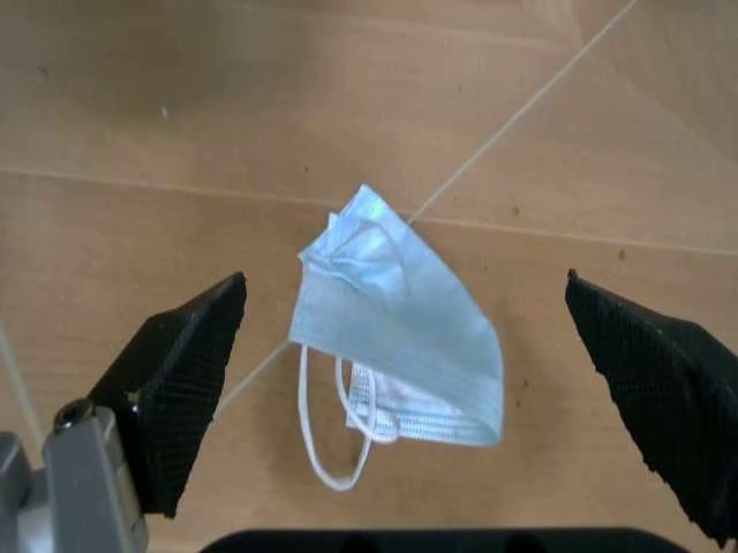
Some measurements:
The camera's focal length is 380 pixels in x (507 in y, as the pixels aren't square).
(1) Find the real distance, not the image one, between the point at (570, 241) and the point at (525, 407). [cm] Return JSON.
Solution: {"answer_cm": 9.0}
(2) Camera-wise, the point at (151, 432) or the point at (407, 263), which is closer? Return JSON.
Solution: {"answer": "point at (151, 432)"}
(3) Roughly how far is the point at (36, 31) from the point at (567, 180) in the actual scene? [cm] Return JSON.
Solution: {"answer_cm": 40.2}
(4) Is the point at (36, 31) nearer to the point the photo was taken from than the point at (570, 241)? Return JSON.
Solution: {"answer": false}
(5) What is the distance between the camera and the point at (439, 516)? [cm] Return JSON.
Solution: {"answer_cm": 17.1}
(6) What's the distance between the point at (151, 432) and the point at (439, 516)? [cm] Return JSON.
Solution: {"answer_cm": 14.1}
